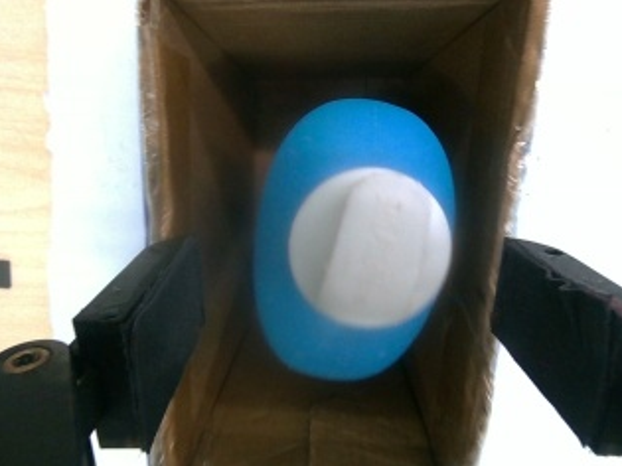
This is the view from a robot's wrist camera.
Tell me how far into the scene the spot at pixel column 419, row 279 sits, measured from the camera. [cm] 10.6cm
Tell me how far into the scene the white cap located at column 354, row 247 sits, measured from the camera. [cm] 10.4cm
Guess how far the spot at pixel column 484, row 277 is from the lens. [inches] 4.0in
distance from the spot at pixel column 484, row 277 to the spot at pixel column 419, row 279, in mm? 15mm
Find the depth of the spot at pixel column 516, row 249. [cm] 9.0cm
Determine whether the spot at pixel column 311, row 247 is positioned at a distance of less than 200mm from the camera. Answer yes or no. Yes
